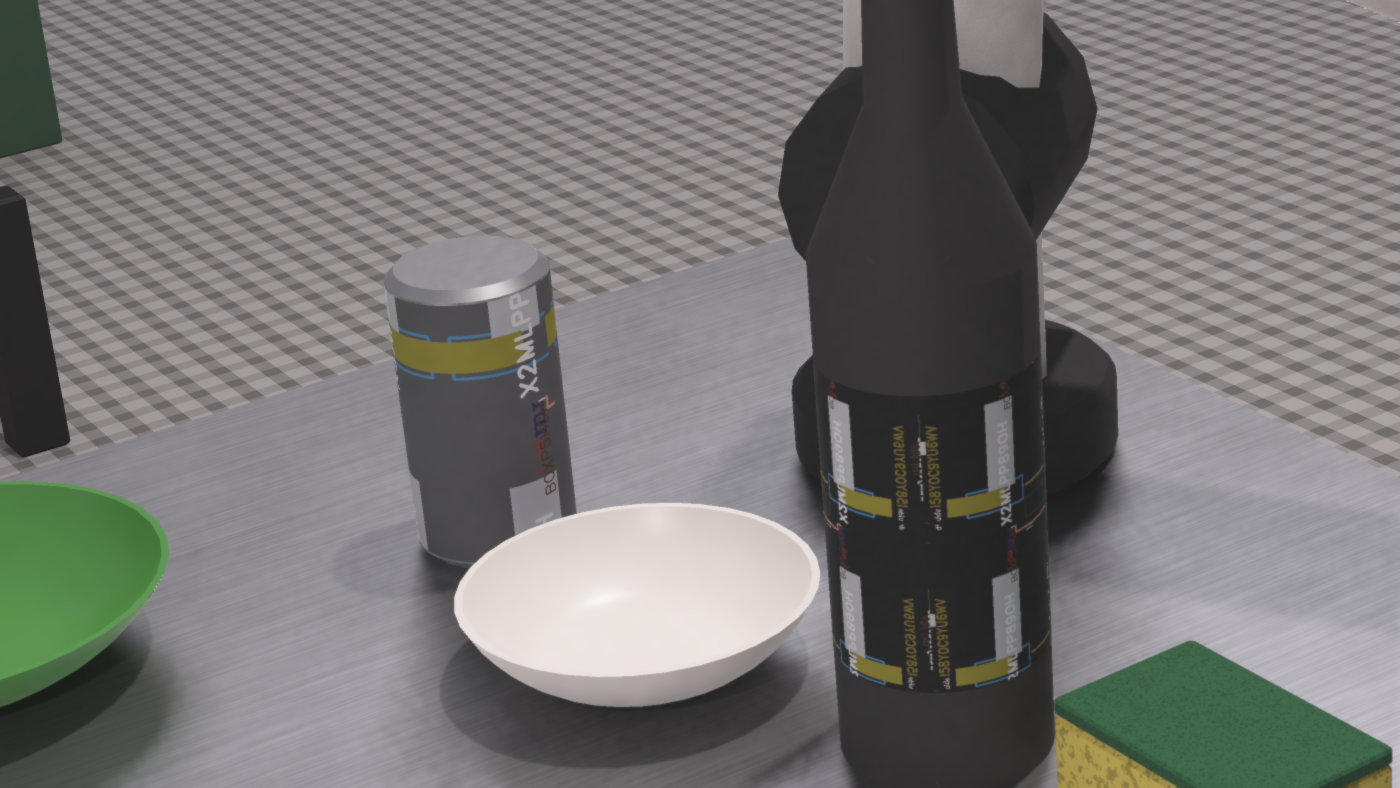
Could you estimate how far the can at x=479, y=393 is from the camera? Write numbers in words.
Answer:
Forty-five inches
nearer the camera? the spot at x=949, y=31 or the bowl at x=638, y=601
Answer:
The spot at x=949, y=31
From where this photo was taken, how far away is the spot at x=475, y=379? Write numbers in words.
Answer:
Forty-five inches
Distance from camera: which is greater, the spot at x=657, y=70 or the spot at x=797, y=200?
Answer:
The spot at x=657, y=70
